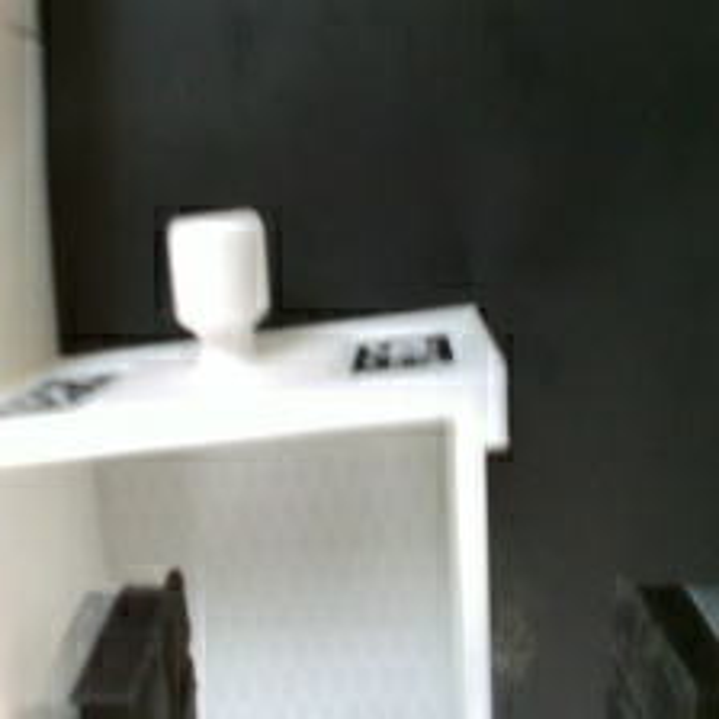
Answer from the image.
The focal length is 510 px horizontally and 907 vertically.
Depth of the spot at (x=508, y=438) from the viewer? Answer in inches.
5.5 inches

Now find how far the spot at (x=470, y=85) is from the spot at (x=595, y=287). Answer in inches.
1.7 inches

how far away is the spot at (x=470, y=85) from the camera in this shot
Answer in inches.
5.0 inches

